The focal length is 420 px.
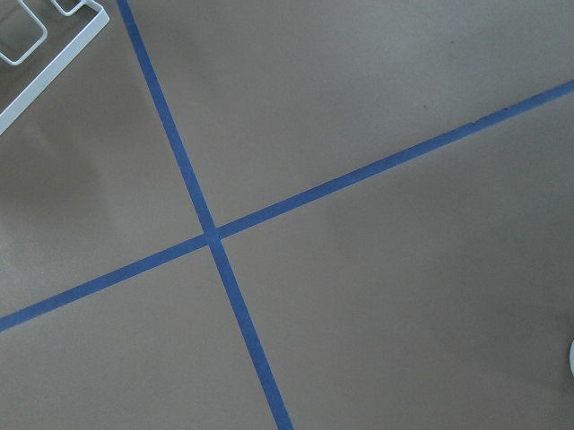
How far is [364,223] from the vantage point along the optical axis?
32.8 cm

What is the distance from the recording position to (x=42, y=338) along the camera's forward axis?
0.31 m

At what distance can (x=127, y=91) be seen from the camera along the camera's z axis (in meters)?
0.37

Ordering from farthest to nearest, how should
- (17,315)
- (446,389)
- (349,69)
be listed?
(349,69) > (17,315) > (446,389)

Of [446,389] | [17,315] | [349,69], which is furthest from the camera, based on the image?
[349,69]

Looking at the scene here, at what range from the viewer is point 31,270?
0.33m

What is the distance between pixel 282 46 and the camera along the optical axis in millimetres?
377

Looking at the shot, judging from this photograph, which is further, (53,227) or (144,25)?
(144,25)

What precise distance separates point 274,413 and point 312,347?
0.170ft

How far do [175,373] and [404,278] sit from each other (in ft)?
0.60

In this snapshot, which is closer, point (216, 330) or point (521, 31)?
point (216, 330)

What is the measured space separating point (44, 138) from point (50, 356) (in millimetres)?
182

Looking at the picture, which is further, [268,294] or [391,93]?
[391,93]

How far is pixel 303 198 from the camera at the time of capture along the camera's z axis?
1.100 ft

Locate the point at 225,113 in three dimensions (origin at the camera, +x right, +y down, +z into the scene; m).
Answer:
(-0.053, -0.090, 0.360)

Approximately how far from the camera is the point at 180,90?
36.8cm

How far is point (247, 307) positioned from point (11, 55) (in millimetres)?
316

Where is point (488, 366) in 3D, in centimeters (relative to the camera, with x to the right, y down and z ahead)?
(14.2, 10.6, 29.5)

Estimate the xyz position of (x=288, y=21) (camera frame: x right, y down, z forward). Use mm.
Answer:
(1, -180, 384)

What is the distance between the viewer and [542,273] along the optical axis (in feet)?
1.02

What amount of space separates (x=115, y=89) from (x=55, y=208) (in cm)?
11.7

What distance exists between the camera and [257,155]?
347mm

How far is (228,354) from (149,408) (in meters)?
0.07
